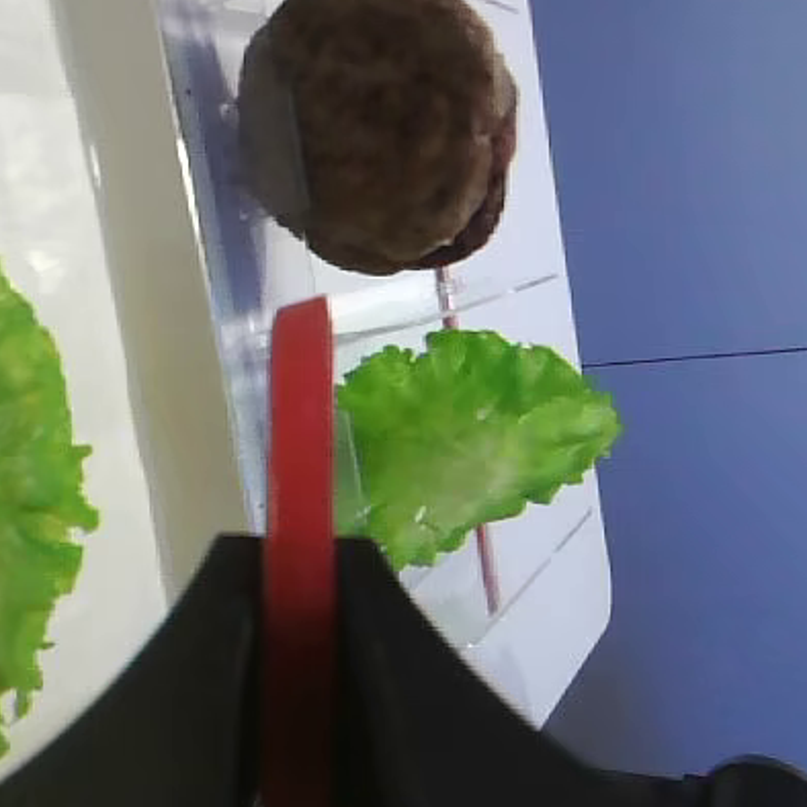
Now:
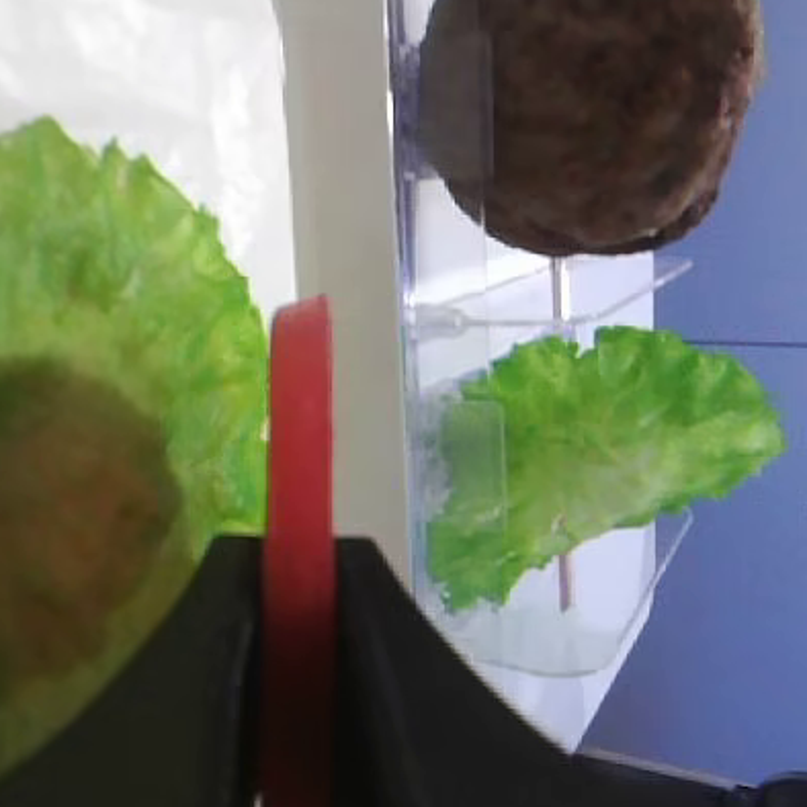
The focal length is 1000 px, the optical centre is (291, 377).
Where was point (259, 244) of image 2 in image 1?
[73, 278]
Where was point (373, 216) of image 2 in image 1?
[180, 249]
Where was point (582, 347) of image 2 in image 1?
[416, 352]
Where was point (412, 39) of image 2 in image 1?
[230, 98]
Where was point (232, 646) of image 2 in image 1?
on the gripper
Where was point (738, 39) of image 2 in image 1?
[476, 67]
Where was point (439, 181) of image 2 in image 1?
[271, 218]
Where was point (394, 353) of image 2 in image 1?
[214, 367]
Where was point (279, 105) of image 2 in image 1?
[84, 163]
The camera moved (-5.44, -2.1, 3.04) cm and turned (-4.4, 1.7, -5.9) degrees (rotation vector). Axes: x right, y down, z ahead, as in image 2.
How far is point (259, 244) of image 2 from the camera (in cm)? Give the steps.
Same point in image 1: (73, 278)
Lens distortion: small
Corrected for the turn = (73, 278) rotated by (4.4, -1.7, 5.9) degrees = (55, 175)
Disparity in x = 55 − 259 = -204 px
Pixels from centre = 55 − 291 = -236 px
Depth = (focal length × move right − pixels from centre × move ahead) ÷ disparity = (1000 × (-5.44) − (-236) × 3.04) ÷ (-204) = (-5440 − (-717.44)) ÷ (-204) = -4722.56 ÷ (-204) = 23.1 cm
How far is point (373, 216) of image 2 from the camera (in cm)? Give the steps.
Same point in image 1: (180, 249)
Lens distortion: small
Corrected for the turn = (180, 249) rotated by (4.4, -1.7, 5.9) degrees = (166, 157)
Disparity in x = 166 − 373 = -207 px
Pixels from centre = 166 − 291 = -125 px
Depth = (focal length × move right − pixels from centre × move ahead) ÷ disparity = (1000 × (-5.44) − (-125) × 3.04) ÷ (-207) = (-5440 − (-380)) ÷ (-207) = -5060 ÷ (-207) = 24.4 cm
